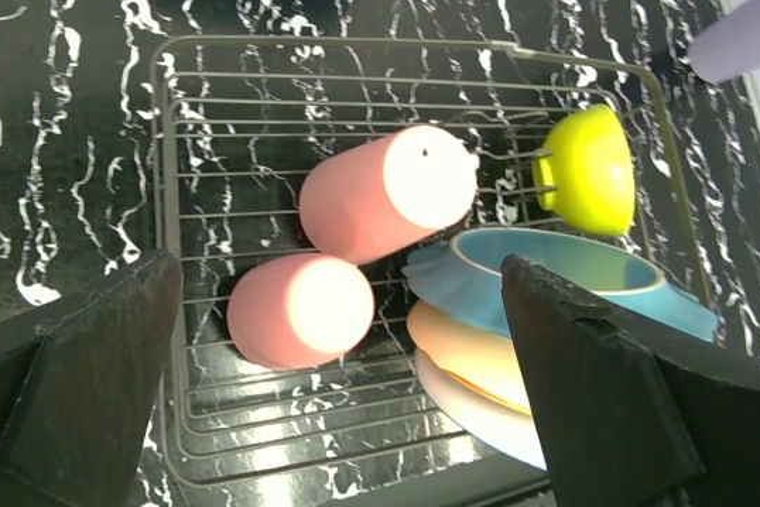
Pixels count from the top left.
Looking at the image, the pink cup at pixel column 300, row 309 is positioned relative to the dish rack at pixel column 266, row 444 in this vertical direction: up.
On the horizontal axis of the image, the dish rack at pixel column 266, row 444 is positioned relative to the gripper on the left.
Keeping the gripper fixed, to line up with it the pink cup would have to be pushed in this view to the right.
